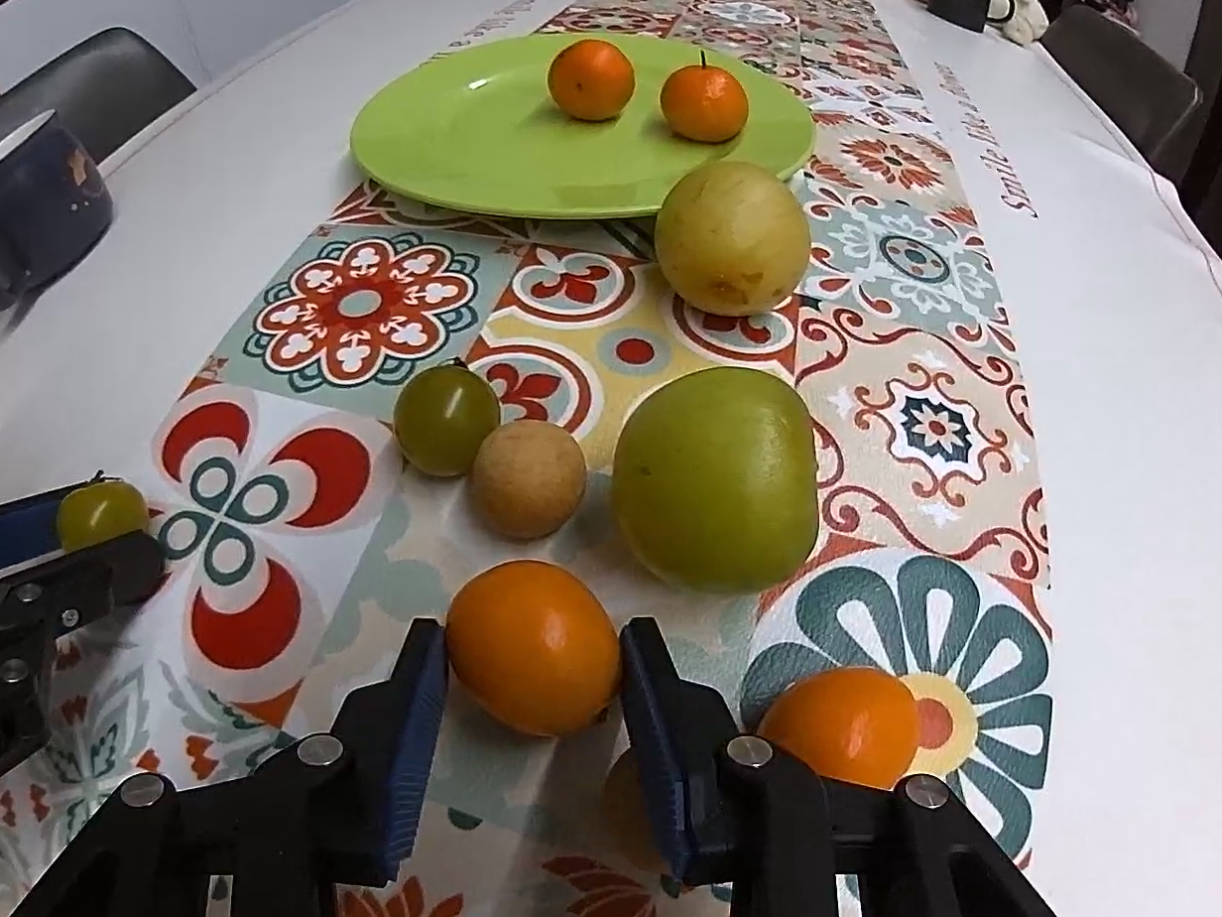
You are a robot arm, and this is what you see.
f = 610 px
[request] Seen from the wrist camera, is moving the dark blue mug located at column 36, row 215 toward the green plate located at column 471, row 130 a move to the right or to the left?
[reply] right
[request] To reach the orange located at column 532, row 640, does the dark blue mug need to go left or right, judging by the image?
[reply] right
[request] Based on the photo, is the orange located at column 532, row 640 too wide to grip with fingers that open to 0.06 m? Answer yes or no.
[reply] no
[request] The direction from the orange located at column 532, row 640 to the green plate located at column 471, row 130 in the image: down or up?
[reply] up
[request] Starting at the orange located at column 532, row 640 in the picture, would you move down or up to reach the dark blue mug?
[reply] up
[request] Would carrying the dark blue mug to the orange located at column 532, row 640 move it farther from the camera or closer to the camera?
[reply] closer
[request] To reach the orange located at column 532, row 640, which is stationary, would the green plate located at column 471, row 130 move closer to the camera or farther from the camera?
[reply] closer
